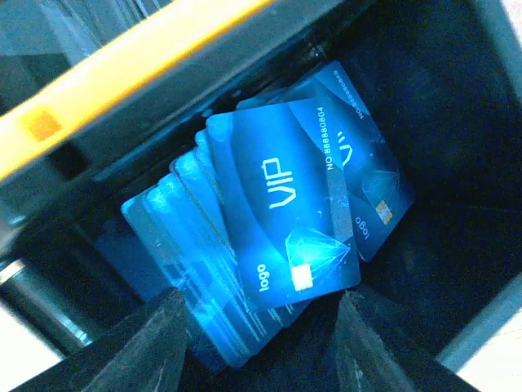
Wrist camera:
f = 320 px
Which way, up or down in the image, would the blue cards seen at 277,238 have to slide to end up at the black tray seen at 457,122? up
Should the yellow tray seen at 122,73 be moved right or left so that it lands in the horizontal middle of the photo? right
Keeping the blue cards seen at 277,238 where it is, which way must the black tray seen at 457,122 be moved to reach it, right or left? left
Would the fingertips undershoot the black tray seen at 457,122 if the gripper advanced 3 centimetres? Write 1 for yes and 0 for no. 1
Please state whether the yellow tray seen at 122,73 is down or up from the blue cards seen at 277,238 in the image frame. up
is the black tray seen at 457,122 closer to the camera than the yellow tray seen at 122,73 or farther? one word please farther
Is the blue cards seen at 277,238 at a smaller or larger distance from the camera than the yellow tray seen at 122,73? Say closer or farther. farther
